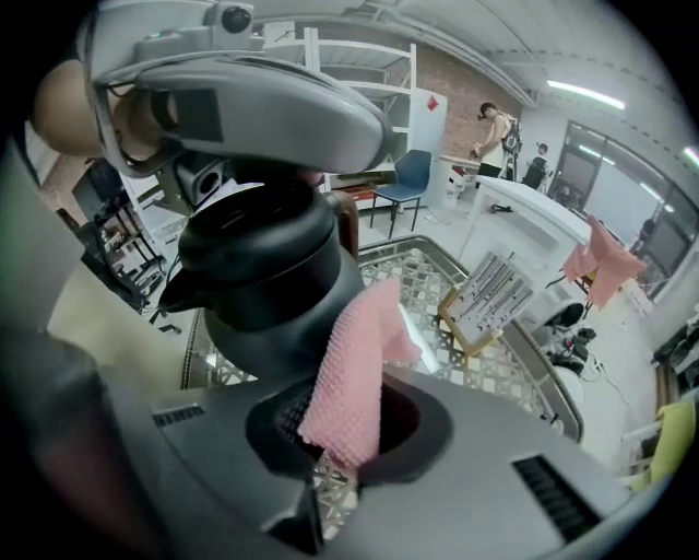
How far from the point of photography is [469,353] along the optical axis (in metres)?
0.21

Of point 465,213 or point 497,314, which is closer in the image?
point 497,314

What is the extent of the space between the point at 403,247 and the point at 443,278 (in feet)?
0.43

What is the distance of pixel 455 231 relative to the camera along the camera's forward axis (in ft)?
5.75

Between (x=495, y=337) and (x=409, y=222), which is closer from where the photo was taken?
(x=495, y=337)

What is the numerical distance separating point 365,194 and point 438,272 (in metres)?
1.82

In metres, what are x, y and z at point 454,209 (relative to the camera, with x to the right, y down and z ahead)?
(1.594, -1.127, 2.231)

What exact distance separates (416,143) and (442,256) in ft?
6.22

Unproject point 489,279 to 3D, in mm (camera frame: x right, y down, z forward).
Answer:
(188, -2, 189)

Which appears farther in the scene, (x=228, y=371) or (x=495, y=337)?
(x=228, y=371)

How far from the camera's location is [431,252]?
1.325 feet

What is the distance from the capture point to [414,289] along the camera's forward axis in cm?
32.9

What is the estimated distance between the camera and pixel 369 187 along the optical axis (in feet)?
6.36

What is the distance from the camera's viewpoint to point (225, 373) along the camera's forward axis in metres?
0.21

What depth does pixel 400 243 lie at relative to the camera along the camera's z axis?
0.42m

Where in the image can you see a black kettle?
[263, 273]

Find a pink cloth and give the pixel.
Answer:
(354, 373)

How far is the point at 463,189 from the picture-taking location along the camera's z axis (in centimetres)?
208.0

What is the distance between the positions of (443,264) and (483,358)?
0.23 metres
